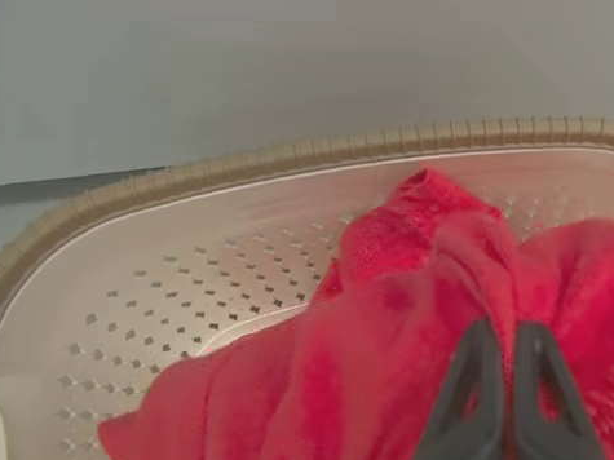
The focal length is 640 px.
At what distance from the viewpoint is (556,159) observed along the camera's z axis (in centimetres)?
21.9

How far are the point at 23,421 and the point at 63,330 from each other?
0.036 m

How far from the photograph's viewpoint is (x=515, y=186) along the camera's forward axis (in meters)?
0.236

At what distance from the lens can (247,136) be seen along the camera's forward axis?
12.54 inches

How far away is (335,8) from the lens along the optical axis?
0.224m

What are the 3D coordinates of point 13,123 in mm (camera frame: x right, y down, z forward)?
(-112, -42, 289)

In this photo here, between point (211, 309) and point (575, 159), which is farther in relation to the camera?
point (211, 309)

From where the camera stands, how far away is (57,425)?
0.284 m

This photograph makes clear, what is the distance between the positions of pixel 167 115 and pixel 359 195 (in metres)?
0.096

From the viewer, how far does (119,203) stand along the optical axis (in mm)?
234

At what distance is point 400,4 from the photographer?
0.733ft

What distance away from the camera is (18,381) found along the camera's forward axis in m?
0.270

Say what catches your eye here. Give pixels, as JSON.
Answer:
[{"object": "bunched red garment", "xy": [283, 430]}, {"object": "basket", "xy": [321, 151]}]

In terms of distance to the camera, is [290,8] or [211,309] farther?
[211,309]

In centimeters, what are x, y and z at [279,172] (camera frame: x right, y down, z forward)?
(-0.8, -2.0, 23.4)

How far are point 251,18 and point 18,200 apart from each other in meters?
0.213

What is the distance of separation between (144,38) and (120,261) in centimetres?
8.2
